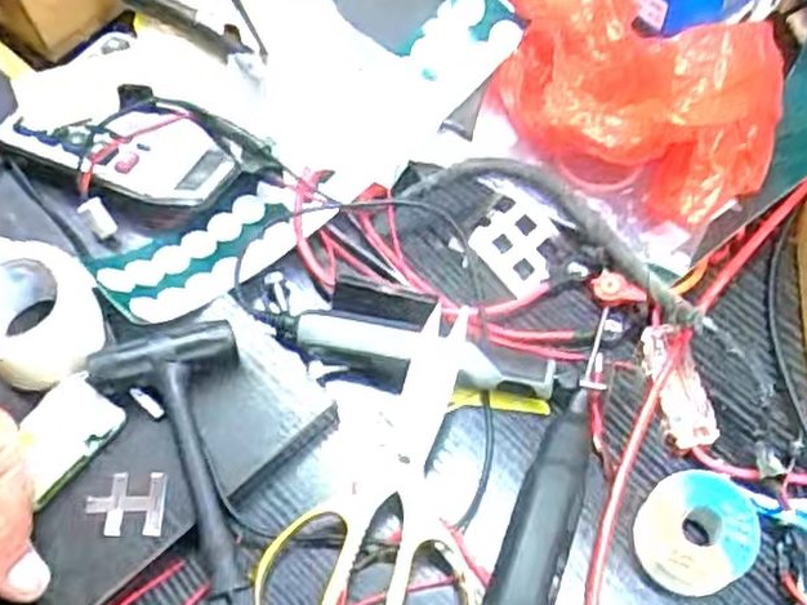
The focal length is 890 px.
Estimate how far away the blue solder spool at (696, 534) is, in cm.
42.7
